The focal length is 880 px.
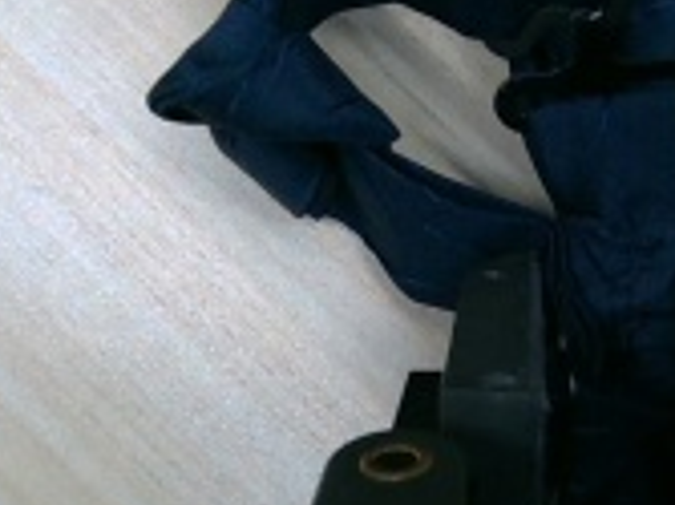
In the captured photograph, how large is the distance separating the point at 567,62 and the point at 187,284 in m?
0.059

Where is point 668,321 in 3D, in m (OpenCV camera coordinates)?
(0.033, 0.007, 0.083)

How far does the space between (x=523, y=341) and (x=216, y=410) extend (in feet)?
0.189

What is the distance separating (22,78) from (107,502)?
57 millimetres

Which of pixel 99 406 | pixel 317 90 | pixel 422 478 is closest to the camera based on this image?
pixel 422 478

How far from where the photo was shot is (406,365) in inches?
4.65

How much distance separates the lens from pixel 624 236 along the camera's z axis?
0.275 feet

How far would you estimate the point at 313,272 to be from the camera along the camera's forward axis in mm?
120

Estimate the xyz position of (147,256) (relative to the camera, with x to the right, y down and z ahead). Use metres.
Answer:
(-0.024, 0.001, 0.124)

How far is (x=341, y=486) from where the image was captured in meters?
0.067

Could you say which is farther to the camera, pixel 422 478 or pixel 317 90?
pixel 317 90

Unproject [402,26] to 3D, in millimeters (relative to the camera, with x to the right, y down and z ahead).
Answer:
(9, -29, 115)

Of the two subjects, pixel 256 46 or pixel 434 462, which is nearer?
pixel 434 462

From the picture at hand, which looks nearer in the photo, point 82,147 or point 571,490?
point 571,490

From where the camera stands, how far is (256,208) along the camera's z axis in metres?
0.121

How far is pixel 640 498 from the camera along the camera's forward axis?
8.1 cm

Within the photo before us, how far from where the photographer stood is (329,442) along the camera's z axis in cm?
12.0

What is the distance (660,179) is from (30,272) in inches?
3.29

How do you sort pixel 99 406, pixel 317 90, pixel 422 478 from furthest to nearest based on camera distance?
1. pixel 99 406
2. pixel 317 90
3. pixel 422 478

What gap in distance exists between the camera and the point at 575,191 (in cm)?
8.8

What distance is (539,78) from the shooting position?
0.091m

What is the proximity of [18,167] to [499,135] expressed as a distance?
0.209 feet
